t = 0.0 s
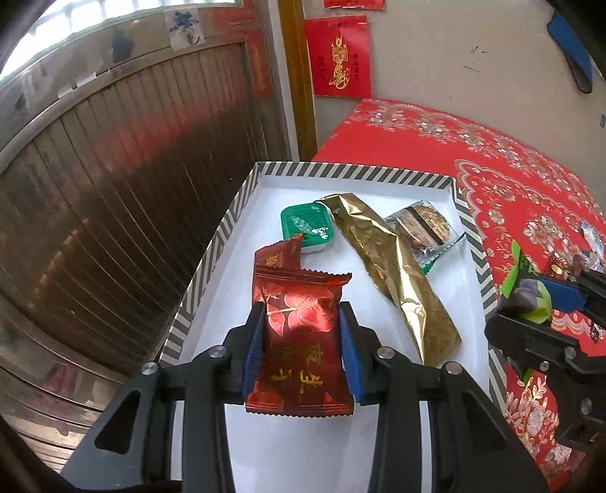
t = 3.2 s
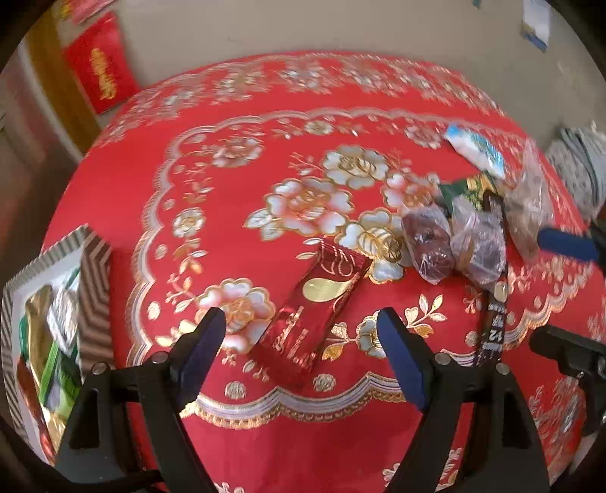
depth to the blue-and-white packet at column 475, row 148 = 18.0cm
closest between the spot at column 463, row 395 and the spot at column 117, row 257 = the spot at column 463, row 395
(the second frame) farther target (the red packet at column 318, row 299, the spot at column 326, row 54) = the spot at column 326, row 54
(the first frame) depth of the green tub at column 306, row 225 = 20.2cm
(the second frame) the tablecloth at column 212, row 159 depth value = 19.4cm
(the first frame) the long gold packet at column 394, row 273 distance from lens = 15.2cm
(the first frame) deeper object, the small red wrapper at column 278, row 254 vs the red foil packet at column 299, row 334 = the small red wrapper
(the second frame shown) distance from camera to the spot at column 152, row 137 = 22.8cm
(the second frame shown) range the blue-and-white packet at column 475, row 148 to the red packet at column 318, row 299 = 23.1cm
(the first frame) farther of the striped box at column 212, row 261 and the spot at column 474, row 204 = the spot at column 474, row 204
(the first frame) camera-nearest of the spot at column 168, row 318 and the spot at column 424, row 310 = the spot at column 424, row 310
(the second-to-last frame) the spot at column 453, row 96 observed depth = 42.2cm
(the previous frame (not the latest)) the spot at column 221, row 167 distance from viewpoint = 43.8cm
